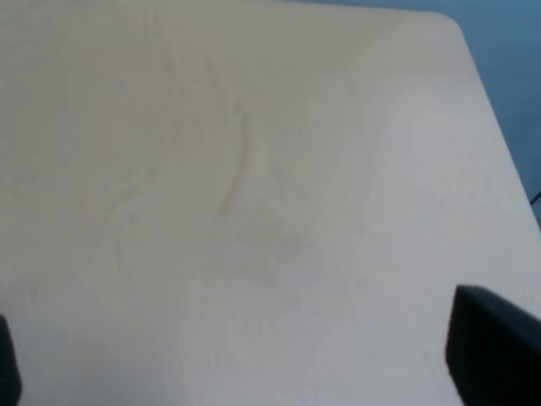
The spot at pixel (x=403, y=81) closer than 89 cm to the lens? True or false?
true

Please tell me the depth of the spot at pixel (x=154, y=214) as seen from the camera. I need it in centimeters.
42.1 cm

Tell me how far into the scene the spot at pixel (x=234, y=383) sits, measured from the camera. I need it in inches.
13.8 in

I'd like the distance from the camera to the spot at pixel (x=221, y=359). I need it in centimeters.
35.9 cm

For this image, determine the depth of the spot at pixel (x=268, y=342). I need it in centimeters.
36.8 cm

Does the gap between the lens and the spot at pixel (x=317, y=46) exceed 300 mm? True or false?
true

